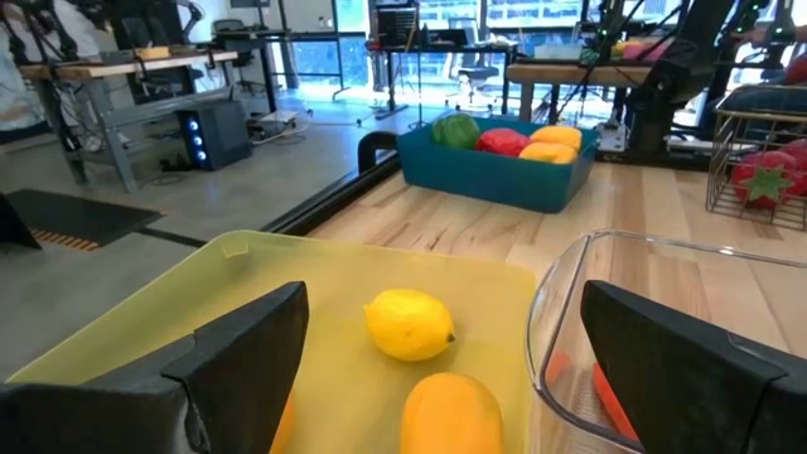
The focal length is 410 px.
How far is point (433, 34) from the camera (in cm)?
434.9
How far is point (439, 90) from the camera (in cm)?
493.7
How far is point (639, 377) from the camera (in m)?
0.084
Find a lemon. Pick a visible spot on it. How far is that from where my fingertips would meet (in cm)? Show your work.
Where the fingertips would meet: pixel (445, 302), depth ≈ 11.0 cm
Lemon: pixel (410, 327), depth ≈ 27.3 cm
Ahead = object depth − fingertip depth = 27.3 − 11.0 = 16.3 cm
Right of the fingertips ≈ -0.8 cm
Down from the fingertips ≈ 4.5 cm
Total distance = √(ahead² + right² + down²) = √(16.3² + (-0.8)² + 4.5²) = 16.9 cm
